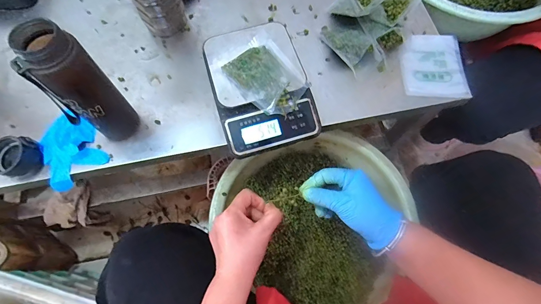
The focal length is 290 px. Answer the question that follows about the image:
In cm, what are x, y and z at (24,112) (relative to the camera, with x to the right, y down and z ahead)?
(-43.0, -6.9, 51.3)

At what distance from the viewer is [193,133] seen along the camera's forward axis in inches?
19.22

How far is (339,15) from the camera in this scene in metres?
0.566

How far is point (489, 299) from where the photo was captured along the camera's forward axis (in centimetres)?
29.8

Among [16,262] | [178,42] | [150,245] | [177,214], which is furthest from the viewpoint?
[177,214]

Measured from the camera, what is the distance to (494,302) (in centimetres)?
29.6

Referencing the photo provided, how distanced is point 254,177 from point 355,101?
0.265 meters

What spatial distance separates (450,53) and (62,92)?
62.0cm

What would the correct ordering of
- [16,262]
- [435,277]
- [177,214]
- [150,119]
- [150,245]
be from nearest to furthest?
[435,277], [150,245], [150,119], [16,262], [177,214]

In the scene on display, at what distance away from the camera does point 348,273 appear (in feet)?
1.783

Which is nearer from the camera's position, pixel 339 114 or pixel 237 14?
pixel 339 114

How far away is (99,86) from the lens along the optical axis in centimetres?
39.3

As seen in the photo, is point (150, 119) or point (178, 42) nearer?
point (150, 119)

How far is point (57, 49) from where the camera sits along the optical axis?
0.325 meters

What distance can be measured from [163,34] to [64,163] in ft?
0.949

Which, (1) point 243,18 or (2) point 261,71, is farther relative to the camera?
(1) point 243,18

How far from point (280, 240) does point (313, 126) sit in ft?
0.752

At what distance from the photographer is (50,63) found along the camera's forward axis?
32.4 cm

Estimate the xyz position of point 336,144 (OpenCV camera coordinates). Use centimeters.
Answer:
(14.3, -1.5, 63.3)

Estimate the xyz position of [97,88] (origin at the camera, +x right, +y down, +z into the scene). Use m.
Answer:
(-0.230, -0.084, 0.389)

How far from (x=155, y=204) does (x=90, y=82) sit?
0.570 m

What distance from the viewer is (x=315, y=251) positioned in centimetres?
55.4

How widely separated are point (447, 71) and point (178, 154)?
0.491 meters
